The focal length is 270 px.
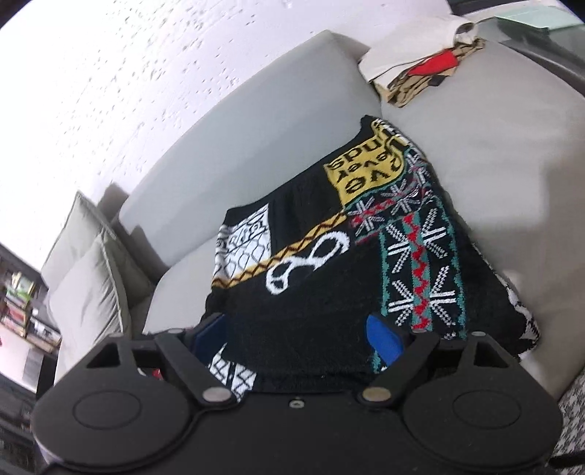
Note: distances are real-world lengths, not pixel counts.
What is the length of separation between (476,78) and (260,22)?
1.702 ft

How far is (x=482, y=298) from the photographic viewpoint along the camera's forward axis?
205mm

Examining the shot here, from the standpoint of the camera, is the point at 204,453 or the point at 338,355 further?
the point at 338,355

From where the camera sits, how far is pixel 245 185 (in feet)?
2.181

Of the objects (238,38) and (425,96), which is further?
(238,38)

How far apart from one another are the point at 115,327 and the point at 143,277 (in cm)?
23.9

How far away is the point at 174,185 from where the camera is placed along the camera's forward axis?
0.709 m

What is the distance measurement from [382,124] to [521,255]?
35.3 cm

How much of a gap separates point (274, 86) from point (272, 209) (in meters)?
0.286

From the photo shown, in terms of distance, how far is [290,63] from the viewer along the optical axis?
50.0cm

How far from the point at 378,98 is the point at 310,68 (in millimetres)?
162

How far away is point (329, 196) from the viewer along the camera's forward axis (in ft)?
1.528

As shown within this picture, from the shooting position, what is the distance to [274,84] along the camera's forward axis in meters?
0.531

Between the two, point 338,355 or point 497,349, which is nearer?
point 497,349

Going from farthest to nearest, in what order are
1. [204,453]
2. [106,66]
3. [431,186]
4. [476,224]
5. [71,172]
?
[71,172] → [106,66] → [431,186] → [476,224] → [204,453]

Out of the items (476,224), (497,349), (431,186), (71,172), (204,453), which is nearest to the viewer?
(204,453)

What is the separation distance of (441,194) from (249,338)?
1.095 feet

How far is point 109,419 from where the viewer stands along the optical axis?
1.54 inches

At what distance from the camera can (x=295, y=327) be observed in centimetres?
34.7

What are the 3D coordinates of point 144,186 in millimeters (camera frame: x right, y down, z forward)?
(-484, -207, 742)

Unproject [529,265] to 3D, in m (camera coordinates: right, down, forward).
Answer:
(0.219, 0.013, 0.190)

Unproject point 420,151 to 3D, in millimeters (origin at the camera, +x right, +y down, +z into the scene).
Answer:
(187, -155, 372)

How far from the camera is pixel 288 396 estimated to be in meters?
0.057
